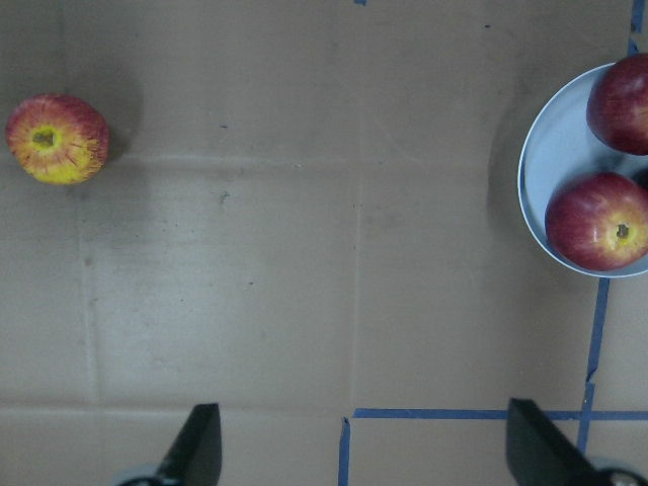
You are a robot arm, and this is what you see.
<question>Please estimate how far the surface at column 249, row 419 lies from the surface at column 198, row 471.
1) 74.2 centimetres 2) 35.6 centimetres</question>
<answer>2) 35.6 centimetres</answer>
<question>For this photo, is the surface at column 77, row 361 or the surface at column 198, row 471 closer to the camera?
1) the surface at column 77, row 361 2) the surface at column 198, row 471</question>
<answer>2) the surface at column 198, row 471</answer>
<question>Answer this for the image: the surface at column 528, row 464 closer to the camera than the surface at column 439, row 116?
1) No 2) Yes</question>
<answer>2) Yes</answer>
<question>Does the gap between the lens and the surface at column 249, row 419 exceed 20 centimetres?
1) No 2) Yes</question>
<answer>2) Yes</answer>
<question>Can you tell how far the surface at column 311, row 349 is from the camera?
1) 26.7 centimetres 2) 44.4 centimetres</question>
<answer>2) 44.4 centimetres</answer>
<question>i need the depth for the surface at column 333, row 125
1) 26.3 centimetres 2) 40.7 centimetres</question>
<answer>2) 40.7 centimetres</answer>
